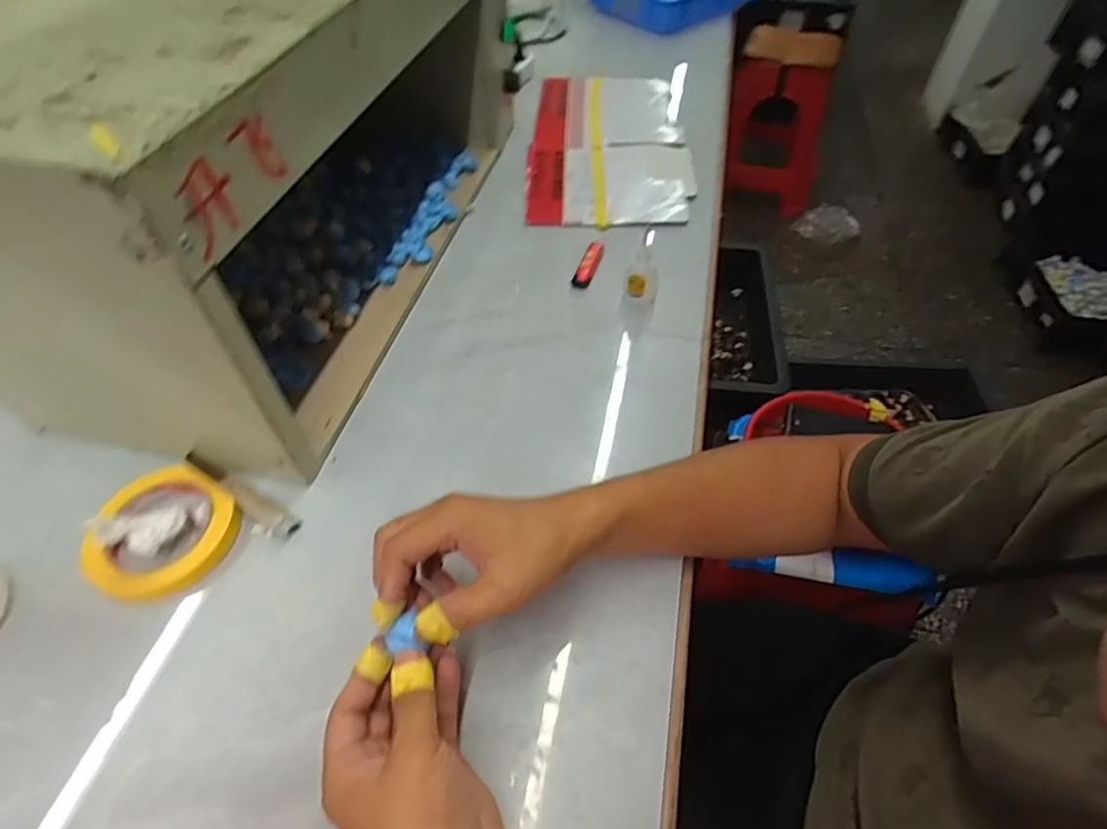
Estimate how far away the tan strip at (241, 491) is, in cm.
47.9
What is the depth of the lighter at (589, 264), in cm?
67.1
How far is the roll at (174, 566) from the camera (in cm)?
45.8
